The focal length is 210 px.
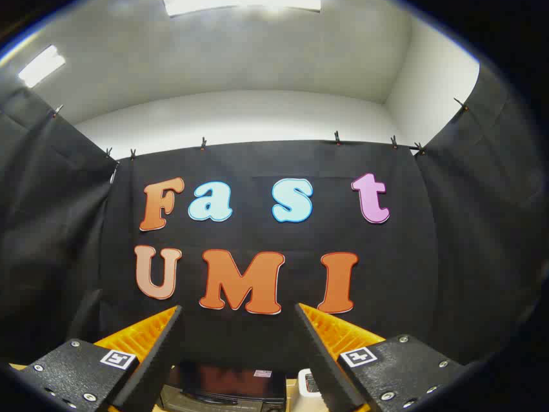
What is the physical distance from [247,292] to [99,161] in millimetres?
1268

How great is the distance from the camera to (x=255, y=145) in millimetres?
1109

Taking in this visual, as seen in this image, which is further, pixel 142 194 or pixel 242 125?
pixel 242 125

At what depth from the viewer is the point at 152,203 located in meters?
0.97

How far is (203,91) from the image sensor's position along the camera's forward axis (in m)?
2.09

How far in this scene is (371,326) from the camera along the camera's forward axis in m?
0.65

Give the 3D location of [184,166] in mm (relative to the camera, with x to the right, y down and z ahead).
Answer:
(-491, -262, 1080)

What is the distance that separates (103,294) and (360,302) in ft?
4.03

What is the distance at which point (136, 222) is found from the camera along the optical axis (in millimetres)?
922

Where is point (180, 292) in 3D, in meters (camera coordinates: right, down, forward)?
(-0.382, 0.415, 0.746)

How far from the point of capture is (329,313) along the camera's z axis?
0.69 m

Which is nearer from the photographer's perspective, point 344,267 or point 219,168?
point 344,267

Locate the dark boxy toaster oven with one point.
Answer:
[224, 394]

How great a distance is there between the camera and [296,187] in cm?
95.6

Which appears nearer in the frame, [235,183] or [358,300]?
[358,300]

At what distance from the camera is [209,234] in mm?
868

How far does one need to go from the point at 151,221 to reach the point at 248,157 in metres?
0.62

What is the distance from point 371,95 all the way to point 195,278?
2.90 metres
